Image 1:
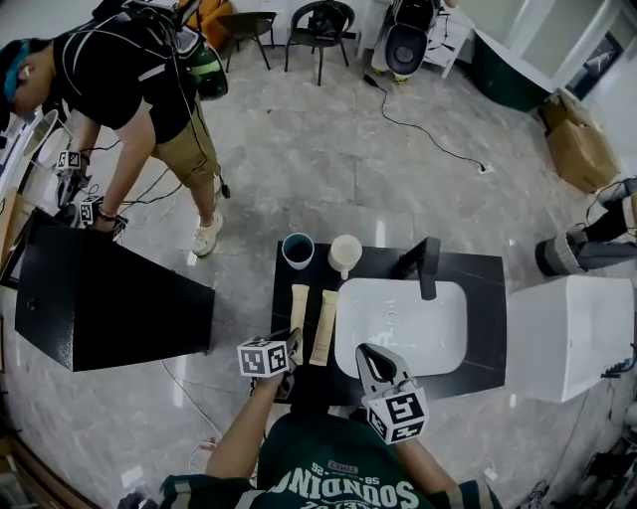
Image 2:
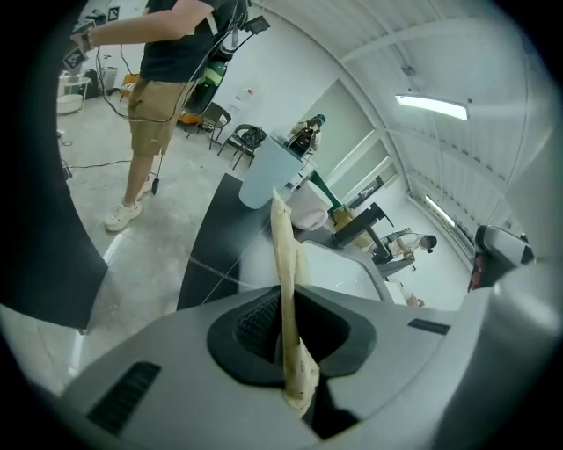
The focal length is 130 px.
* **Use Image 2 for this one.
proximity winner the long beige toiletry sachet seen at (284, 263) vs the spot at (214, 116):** The long beige toiletry sachet seen at (284, 263).
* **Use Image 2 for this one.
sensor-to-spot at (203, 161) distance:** 1535 millimeters.
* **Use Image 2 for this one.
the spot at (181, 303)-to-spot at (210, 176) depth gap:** 1355 millimeters.
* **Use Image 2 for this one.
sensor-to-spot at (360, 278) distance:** 429 millimeters.
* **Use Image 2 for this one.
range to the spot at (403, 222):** 3833 millimeters.
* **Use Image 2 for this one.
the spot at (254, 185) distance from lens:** 226 millimeters.
